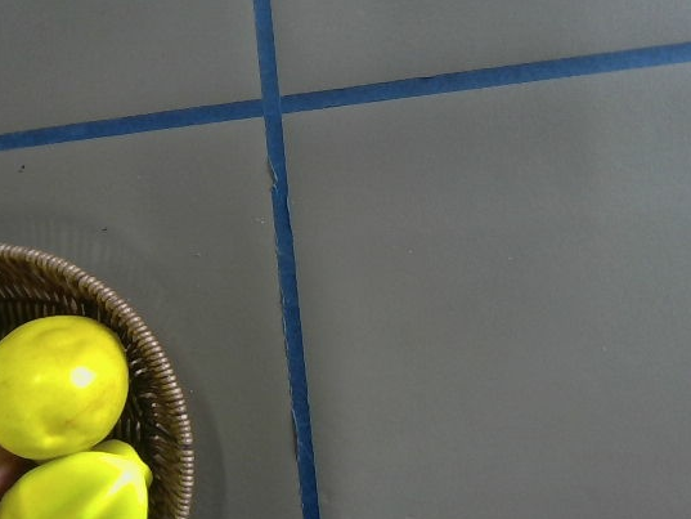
For my depth test, please say which of point (442, 169) and the round yellow fruit at (49, 388) is the farther object.
A) point (442, 169)
B) the round yellow fruit at (49, 388)

A

For this image, determine the depth of point (444, 59).
A) 23.0cm
B) 46.7cm
C) 32.7cm
D) 16.1cm

C

Point (645, 397) — depth?
A) 51.2cm
B) 32.3cm

B

How far is it from point (442, 169) over to the round yellow fruit at (49, 388)?
A) 15.2cm
B) 22.9cm

B

What's farther from the viewpoint: point (180, 317) or point (23, 379)?
A) point (23, 379)
B) point (180, 317)

B

